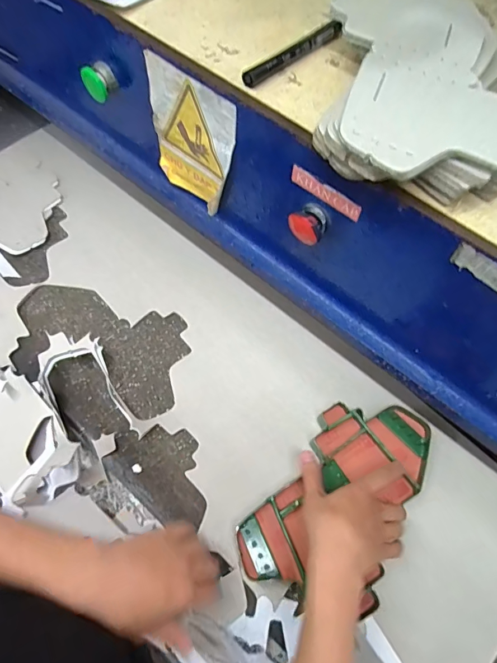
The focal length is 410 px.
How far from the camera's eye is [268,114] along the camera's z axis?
1.279 feet

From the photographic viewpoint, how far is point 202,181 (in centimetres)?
53.5

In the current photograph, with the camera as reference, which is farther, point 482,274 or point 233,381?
point 233,381

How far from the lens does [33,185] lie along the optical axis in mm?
732

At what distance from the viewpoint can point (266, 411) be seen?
598 millimetres

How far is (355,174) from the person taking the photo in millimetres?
343

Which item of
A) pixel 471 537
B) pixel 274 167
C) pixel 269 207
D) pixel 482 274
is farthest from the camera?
pixel 471 537

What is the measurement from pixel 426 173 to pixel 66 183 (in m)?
0.630

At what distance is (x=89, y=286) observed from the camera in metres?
0.661

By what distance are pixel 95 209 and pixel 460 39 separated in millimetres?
578

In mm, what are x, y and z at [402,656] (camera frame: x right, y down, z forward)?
(190, 399, 509)

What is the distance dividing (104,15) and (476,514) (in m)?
0.771

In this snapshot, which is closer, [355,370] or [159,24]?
[159,24]

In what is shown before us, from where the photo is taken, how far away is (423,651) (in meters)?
0.505

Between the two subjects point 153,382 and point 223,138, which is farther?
point 153,382

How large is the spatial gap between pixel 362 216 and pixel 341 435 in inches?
11.74

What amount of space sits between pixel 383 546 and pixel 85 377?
0.446 metres

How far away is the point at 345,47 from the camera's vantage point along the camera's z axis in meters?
0.451

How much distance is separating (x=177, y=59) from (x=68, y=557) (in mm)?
487

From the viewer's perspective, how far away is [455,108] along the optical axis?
1.134ft

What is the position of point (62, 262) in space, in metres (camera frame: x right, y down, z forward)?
(-0.305, -0.113, 0.678)

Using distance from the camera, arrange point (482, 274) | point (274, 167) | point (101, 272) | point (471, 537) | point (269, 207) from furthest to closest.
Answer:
point (101, 272)
point (471, 537)
point (269, 207)
point (274, 167)
point (482, 274)

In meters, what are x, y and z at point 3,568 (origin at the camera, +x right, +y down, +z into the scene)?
(-0.202, 0.195, 0.341)
